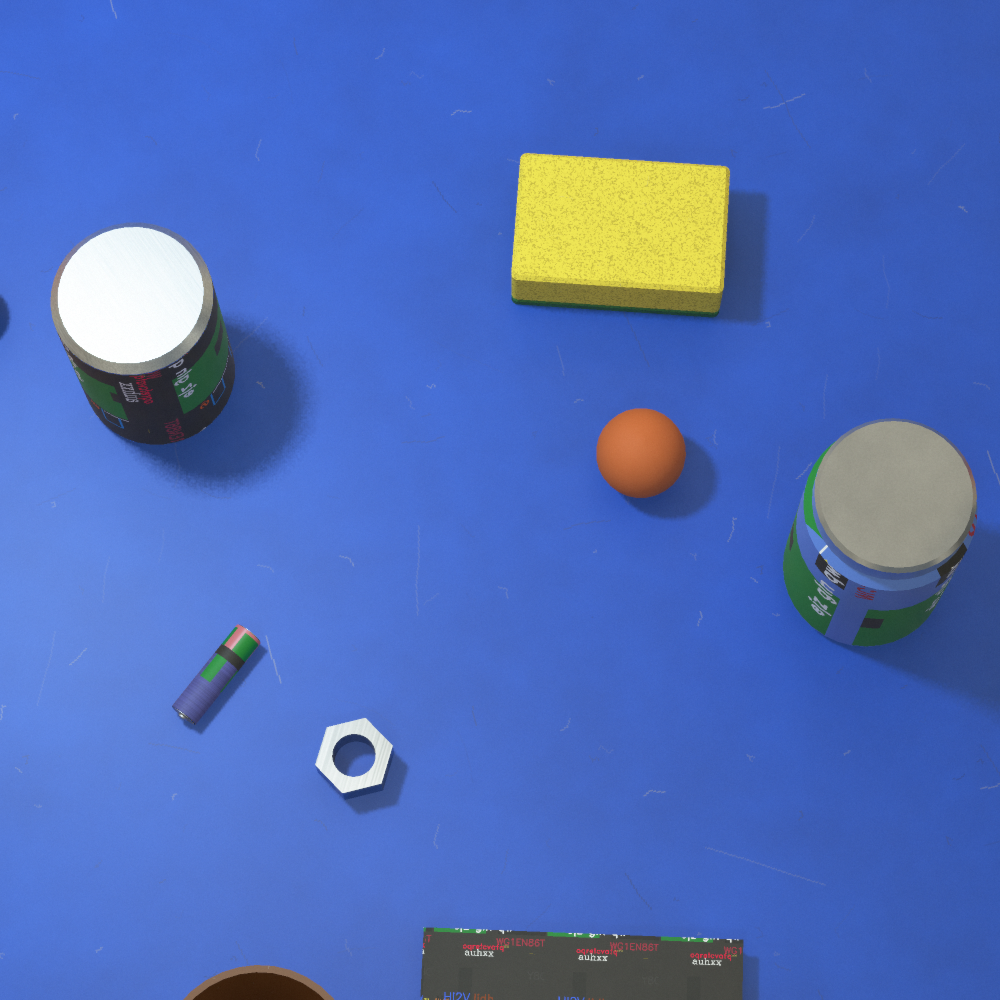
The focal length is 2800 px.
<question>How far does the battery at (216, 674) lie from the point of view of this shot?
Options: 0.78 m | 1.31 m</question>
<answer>1.31 m</answer>
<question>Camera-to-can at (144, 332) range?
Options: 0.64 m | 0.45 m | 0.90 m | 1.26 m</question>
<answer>1.26 m</answer>
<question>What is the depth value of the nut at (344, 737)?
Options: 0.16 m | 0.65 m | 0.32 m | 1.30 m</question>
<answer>1.30 m</answer>
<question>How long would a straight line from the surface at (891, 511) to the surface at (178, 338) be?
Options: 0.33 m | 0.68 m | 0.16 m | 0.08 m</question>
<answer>0.33 m</answer>
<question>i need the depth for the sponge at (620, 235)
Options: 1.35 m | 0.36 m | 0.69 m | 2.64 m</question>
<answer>1.35 m</answer>
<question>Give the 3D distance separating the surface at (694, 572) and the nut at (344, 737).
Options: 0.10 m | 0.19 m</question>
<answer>0.19 m</answer>
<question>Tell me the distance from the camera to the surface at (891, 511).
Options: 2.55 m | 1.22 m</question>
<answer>1.22 m</answer>
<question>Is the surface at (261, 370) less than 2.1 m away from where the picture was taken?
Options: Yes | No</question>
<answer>Yes</answer>
